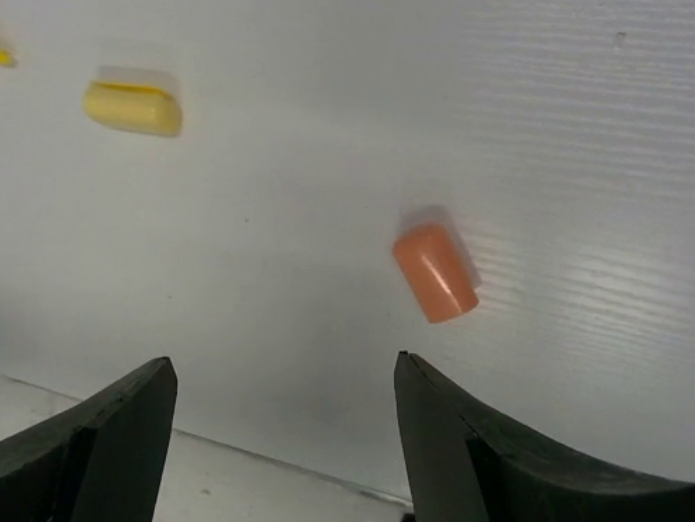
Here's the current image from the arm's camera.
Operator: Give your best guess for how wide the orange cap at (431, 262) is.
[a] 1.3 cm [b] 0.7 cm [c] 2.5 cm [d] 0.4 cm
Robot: [c] 2.5 cm
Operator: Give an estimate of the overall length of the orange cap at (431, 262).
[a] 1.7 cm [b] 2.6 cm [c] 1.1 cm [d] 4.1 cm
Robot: [d] 4.1 cm
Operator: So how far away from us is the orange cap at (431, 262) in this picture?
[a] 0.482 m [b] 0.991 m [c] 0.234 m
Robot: [c] 0.234 m
